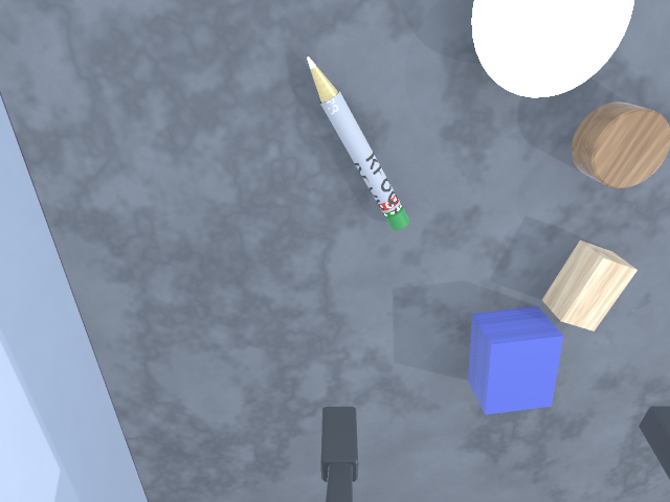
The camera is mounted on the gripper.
the block near 513,359 depth from viewpoint: 38cm
depth at the surface at 198,205: 35cm
depth at the marker near 359,150: 32cm
distance from the cylinder near 621,144 to the bowl near 546,41: 9cm
